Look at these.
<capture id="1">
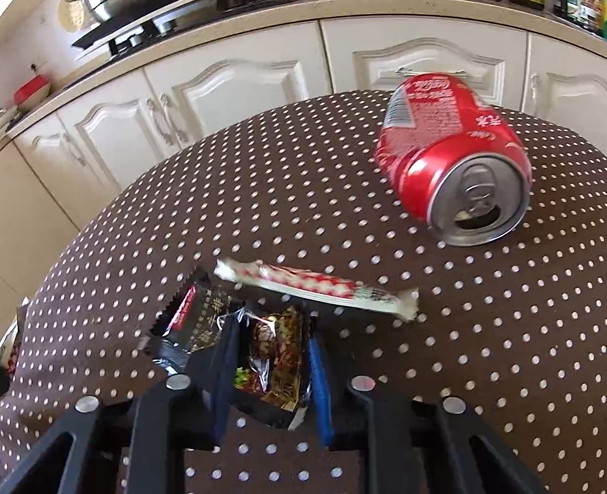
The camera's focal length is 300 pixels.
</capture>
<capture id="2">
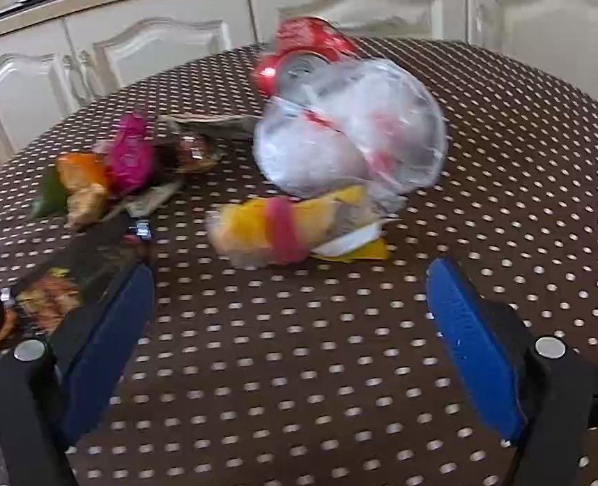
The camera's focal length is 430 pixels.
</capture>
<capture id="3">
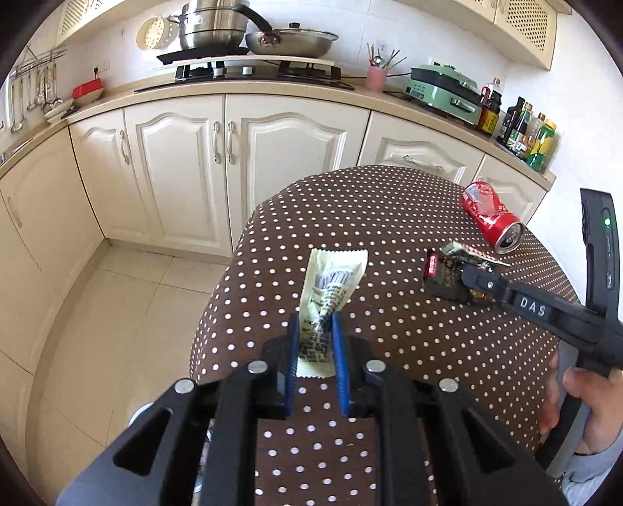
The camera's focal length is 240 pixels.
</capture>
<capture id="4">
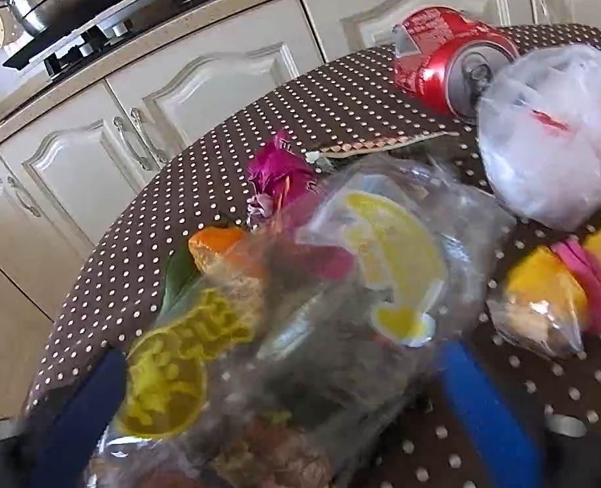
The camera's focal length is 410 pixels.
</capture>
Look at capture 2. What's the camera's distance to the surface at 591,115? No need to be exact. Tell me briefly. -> Depth: 278 mm.
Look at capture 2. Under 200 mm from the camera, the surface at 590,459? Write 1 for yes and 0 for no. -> 1
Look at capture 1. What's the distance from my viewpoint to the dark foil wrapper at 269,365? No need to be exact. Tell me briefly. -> Somewhere near 113 mm.
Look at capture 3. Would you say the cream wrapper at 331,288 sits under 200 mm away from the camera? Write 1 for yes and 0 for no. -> 1
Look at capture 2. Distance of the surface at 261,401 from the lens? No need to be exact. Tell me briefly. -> 167 mm.
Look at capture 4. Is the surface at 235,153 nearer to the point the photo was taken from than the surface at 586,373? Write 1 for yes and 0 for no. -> 0
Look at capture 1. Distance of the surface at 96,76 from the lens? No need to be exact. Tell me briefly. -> The depth is 547 mm.
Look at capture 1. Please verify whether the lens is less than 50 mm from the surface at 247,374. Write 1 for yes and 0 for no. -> 0
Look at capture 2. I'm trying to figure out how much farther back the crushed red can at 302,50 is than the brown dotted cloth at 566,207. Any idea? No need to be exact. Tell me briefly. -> That's about 78 mm.
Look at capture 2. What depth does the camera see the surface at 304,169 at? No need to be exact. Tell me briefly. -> 240 mm from the camera.
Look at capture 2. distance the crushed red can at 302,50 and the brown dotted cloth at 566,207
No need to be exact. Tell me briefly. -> The distance is about 215 mm.
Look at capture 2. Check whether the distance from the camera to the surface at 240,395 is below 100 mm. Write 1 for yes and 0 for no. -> 0
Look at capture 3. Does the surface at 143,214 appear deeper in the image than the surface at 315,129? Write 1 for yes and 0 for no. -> 1
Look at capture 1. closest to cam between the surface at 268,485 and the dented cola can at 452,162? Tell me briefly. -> The nearer one is the surface at 268,485.
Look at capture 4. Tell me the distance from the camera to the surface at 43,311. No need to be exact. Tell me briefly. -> 1296 mm from the camera.
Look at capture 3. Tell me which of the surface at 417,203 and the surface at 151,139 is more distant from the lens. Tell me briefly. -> The surface at 151,139 is deeper.
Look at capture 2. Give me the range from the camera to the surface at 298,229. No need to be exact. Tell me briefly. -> About 208 mm.
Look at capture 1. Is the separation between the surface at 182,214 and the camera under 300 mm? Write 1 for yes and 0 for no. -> 1
